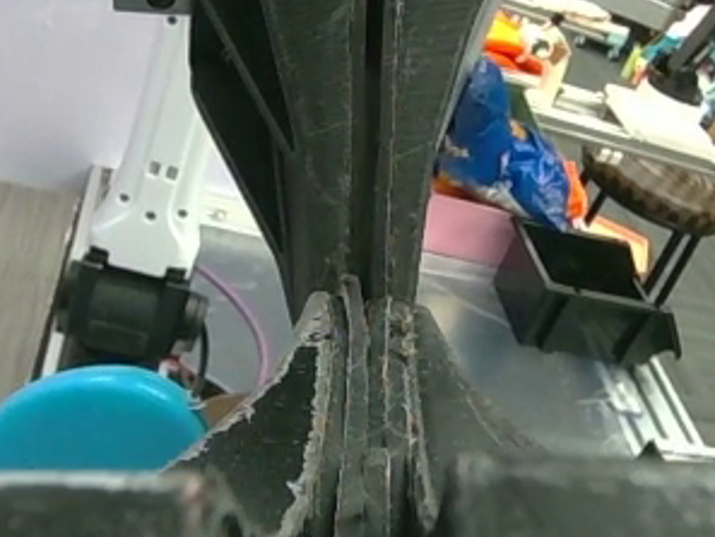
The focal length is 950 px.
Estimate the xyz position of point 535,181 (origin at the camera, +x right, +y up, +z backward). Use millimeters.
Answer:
(181, 89, -951)

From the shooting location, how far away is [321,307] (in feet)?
0.44

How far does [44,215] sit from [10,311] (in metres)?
0.14

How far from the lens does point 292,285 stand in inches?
6.67

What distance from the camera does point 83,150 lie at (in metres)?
0.89

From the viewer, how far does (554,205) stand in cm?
95.9

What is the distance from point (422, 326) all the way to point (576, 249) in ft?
2.88

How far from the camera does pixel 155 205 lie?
0.56 metres

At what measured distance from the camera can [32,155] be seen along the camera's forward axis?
88.3 cm

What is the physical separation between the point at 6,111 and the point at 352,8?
780 mm

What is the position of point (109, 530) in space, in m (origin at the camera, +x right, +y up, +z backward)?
(-0.009, -0.009, -0.034)

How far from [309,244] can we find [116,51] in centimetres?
73.3

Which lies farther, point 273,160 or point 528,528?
point 273,160

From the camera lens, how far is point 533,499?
0.04m

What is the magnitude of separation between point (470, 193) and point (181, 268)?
44.7 cm

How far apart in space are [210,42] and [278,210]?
0.04 metres

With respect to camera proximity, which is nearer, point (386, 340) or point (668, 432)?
point (386, 340)

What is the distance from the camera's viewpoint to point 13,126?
2.830 ft

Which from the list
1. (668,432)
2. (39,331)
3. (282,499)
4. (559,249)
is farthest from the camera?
(559,249)

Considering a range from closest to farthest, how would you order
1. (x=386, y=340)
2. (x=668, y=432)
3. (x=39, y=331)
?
(x=386, y=340) < (x=39, y=331) < (x=668, y=432)

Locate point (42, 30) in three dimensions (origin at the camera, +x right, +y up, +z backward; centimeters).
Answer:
(-27.2, 20.7, -81.2)

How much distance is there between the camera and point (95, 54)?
2.724ft

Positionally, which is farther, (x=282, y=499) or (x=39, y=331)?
(x=39, y=331)
